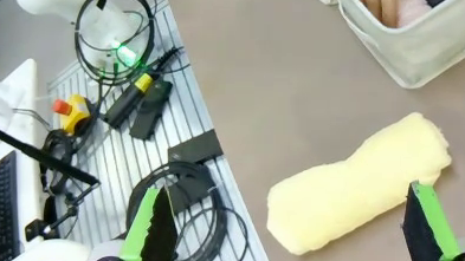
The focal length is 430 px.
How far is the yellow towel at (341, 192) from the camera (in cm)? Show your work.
True span ≈ 23.9 cm
Opposite edges: (269, 231), (444, 139)
Apparent span = √((444 - 269)² + (231 - 139)²) = 198 px
Distance from the camera = focal length · true span / apparent span = 430 · 23.9 / 198 = 51.9 cm
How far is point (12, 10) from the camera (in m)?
3.509
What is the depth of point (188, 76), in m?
0.992
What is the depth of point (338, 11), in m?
0.736
